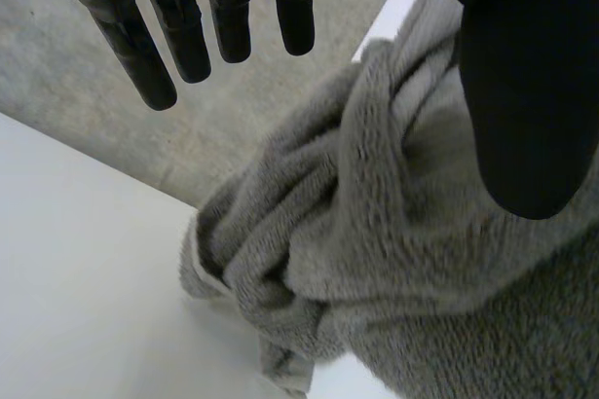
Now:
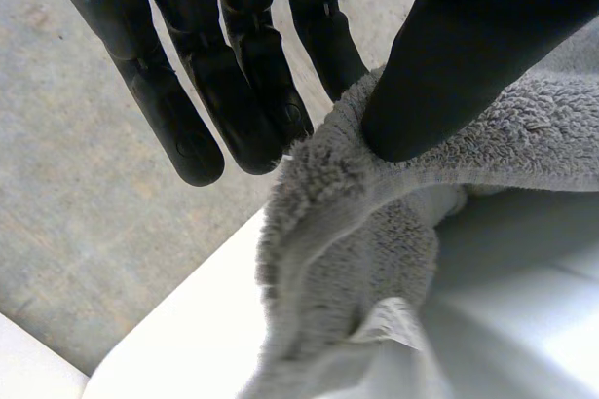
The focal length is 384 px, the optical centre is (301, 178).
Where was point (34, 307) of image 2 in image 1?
[175, 175]
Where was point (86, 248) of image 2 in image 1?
[206, 99]
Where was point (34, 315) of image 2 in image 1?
[178, 185]
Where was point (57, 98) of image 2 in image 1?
out of view
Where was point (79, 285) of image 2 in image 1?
[211, 143]
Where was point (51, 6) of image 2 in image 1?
out of view
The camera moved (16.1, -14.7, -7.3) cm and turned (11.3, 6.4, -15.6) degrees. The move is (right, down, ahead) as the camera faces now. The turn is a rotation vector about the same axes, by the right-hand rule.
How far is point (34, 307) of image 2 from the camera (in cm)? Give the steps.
Match in image 1: (175, 175)
Lens distortion: small
Without the rotation = (175, 175) rotated by (-11.3, -6.4, 15.6) degrees = (120, 210)
Disparity in y = 210 - 307 = -97 px
Pixels from centre = 210 - 178 = 32 px
Depth = (focal length · move down - pixels from centre · move ahead) / disparity = (384 · (-14.7) - 32 · (-7.3)) / (-97) = (-5644.8 - (-233.6)) / (-97) = -5411.2 / (-97) = 55.8 cm
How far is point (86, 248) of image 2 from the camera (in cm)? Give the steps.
Match in image 1: (206, 99)
Lens distortion: small
Without the rotation = (206, 99) rotated by (-11.3, -6.4, 15.6) degrees = (178, 145)
Disparity in y = 145 - 248 = -103 px
Pixels from centre = 145 - 178 = -33 px
Depth = (focal length · move down - pixels from centre · move ahead) / disparity = (384 · (-14.7) - (-33) · (-7.3)) / (-103) = (-5644.8 - 240.9) / (-103) = -5885.7 / (-103) = 57.1 cm
